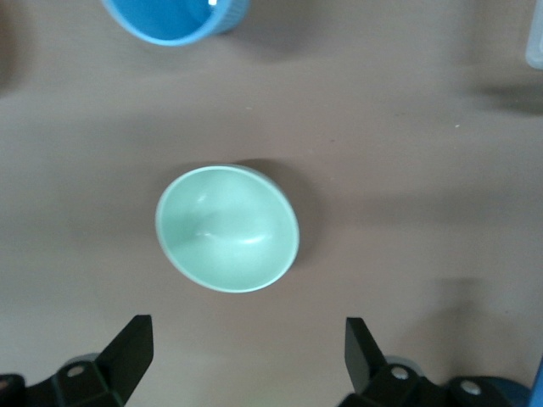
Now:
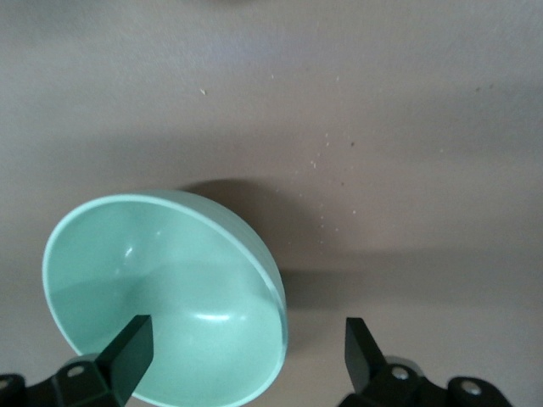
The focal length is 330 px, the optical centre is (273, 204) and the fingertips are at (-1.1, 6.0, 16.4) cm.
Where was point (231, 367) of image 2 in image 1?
[259, 266]
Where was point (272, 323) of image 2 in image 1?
[289, 236]
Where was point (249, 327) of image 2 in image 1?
[272, 242]
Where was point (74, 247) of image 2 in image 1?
[175, 196]
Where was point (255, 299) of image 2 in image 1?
[277, 226]
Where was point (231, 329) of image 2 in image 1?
[260, 244]
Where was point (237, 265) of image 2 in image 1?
[269, 205]
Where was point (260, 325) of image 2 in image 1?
[280, 240]
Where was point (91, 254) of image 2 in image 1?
[180, 201]
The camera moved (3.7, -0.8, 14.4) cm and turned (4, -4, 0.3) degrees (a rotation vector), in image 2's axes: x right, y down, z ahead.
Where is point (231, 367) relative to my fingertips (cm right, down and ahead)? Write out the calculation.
Same point in image 1: (259, 266)
Lens distortion: small
Corrected for the turn = (259, 266) rotated by (-4, 4, -0.3) degrees = (282, 290)
Disparity in y = 290 − 367 = -77 px
Pixels from centre = 290 − 204 = 86 px
Depth = (focal length × move down − pixels from centre × move ahead) ÷ disparity = (330 × (-0.8) − 86 × 14.4) ÷ (-77) = (-264 − 1238.4) ÷ (-77) = -1502.4 ÷ (-77) = 19.5 cm
Right of the camera = (x − centre x) × depth ÷ focal length = (231 − 273) × 19.5 ÷ 330 = -2.5 cm
Down from the camera = (y − centre y) × depth ÷ focal length = (367 − 204) × 19.5 ÷ 330 = 9.6 cm
Offset = (right, down, depth) − fingertips = (-2.5, 9.6, 19.5) − (-1.1, 6.0, 16.4) = (-1.4, 3.6, 3.1) cm
Between the fingers? no
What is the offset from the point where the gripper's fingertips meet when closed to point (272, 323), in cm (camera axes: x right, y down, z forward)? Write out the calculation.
Same point in image 1: (289, 236)
Lens distortion: small
Corrected for the turn = (289, 236) rotated by (-4, 4, -0.3) degrees = (313, 260)
Disparity in y = 260 − 323 = -63 px
Pixels from centre = 260 − 204 = 56 px
Depth = (focal length × move down − pixels from centre × move ahead) ÷ disparity = (330 × (-0.8) − 56 × 14.4) ÷ (-63) = (-264 − 806.4) ÷ (-63) = -1070.4 ÷ (-63) = 17.0 cm
Right of the camera = (x − centre x) × depth ÷ focal length = (272 − 273) × 17.0 ÷ 330 = -0.1 cm
Down from the camera = (y − centre y) × depth ÷ focal length = (323 − 204) × 17.0 ÷ 330 = 6.1 cm
Offset = (right, down, depth) − fingertips = (-0.1, 6.1, 17.0) − (-1.1, 6.0, 16.4) = (1.0, 0.1, 0.6) cm
Between the fingers? maybe
